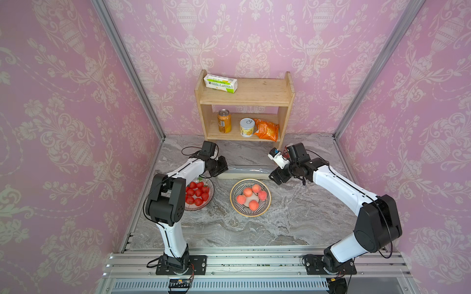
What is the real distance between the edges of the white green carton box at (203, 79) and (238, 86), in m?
0.155
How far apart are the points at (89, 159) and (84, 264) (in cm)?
37.9
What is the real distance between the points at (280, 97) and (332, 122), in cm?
59.8
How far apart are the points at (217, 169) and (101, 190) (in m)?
0.476
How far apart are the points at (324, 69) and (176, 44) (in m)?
0.724
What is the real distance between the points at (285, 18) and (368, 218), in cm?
78.6
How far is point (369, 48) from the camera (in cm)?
83.5
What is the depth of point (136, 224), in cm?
88.0
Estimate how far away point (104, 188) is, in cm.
75.2
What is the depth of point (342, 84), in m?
0.975
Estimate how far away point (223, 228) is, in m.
0.851
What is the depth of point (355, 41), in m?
0.811
